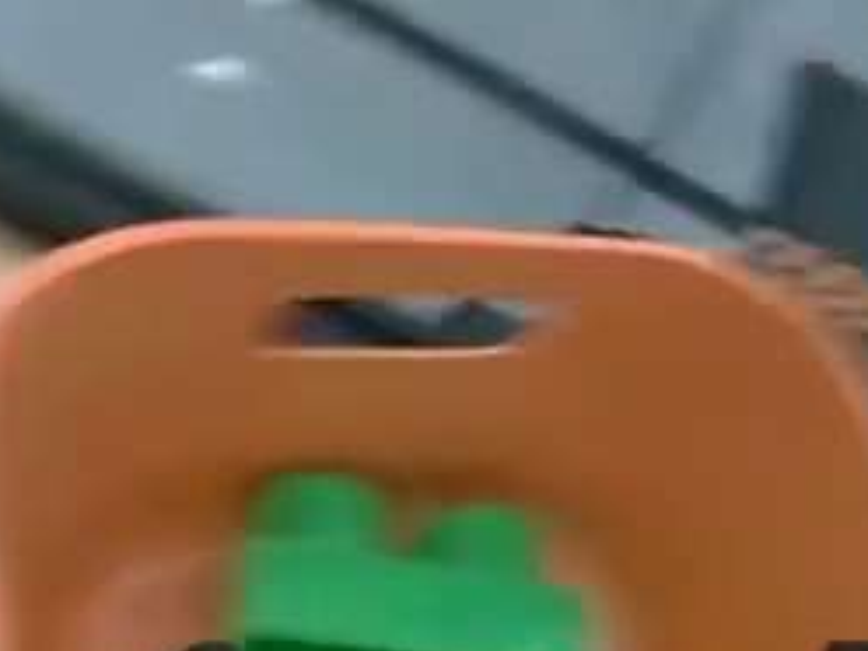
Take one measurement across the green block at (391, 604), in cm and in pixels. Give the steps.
True span ≈ 5.9 cm
Opposite edges: (243, 588), (584, 626)
Span in the image = sqrt((584 - 243)^2 + (626 - 588)^2) = 343 px
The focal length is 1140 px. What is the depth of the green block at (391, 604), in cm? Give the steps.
Depth = focal length * true span / span in the image = 1140 * 5.9 / 343 = 19.6 cm
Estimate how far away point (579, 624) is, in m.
0.20
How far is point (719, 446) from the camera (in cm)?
18.8
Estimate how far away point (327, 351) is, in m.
0.19
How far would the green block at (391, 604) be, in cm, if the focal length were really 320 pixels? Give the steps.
Depth = focal length * true span / span in the image = 320 * 5.9 / 343 = 5.5 cm
